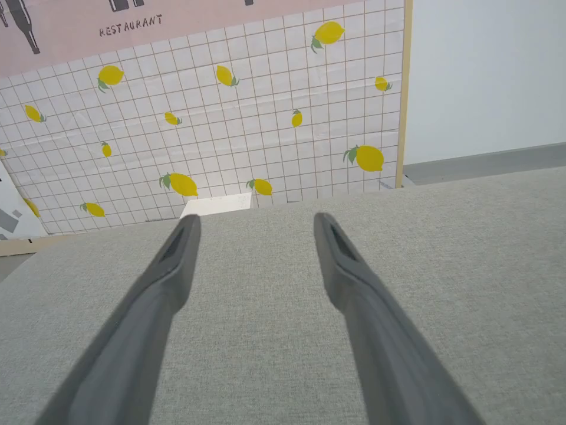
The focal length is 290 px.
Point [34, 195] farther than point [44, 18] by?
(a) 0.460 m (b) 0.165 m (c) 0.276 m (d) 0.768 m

c

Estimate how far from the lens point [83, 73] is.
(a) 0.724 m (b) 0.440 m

a

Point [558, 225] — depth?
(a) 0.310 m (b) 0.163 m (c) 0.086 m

a

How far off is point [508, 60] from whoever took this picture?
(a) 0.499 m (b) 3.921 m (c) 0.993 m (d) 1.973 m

c

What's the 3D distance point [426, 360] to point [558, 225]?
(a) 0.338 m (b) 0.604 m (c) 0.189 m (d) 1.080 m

a

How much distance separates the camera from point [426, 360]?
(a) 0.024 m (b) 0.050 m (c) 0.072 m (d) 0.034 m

c

